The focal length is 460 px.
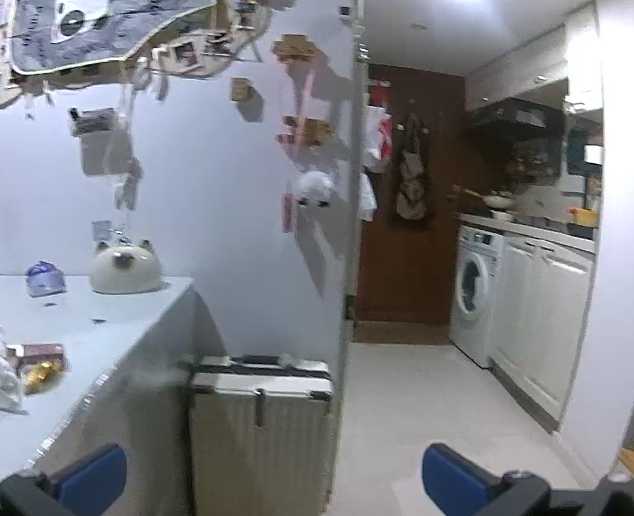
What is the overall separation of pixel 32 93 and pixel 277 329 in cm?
99.6

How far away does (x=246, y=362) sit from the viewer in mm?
1152

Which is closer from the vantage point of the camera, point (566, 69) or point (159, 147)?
point (159, 147)

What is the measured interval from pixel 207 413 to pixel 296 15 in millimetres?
1038

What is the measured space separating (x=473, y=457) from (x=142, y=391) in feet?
4.795

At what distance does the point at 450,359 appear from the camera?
2791mm

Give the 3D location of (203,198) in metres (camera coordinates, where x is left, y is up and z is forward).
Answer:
(0.291, 0.161, 1.160)

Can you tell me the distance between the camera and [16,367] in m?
0.503

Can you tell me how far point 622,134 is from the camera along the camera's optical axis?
1413 millimetres

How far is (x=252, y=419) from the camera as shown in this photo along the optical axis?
39.63 inches

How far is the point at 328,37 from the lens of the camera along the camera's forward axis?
1115 millimetres

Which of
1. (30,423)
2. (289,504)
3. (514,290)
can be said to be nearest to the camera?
(30,423)

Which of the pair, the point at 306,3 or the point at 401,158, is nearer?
the point at 306,3

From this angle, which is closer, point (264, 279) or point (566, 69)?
point (264, 279)

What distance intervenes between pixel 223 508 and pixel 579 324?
1.556 metres

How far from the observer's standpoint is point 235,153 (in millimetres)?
1149

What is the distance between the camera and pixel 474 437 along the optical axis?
182.1 centimetres

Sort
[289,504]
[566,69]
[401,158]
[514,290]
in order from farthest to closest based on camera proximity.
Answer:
[401,158], [514,290], [566,69], [289,504]

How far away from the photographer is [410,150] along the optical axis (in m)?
3.216

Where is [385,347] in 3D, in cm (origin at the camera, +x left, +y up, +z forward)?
(-46.1, -58.7, 297.3)

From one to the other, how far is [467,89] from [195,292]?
9.329 feet

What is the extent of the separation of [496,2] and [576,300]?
4.635ft

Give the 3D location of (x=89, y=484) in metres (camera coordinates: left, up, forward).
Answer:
(0.057, -0.055, 0.093)
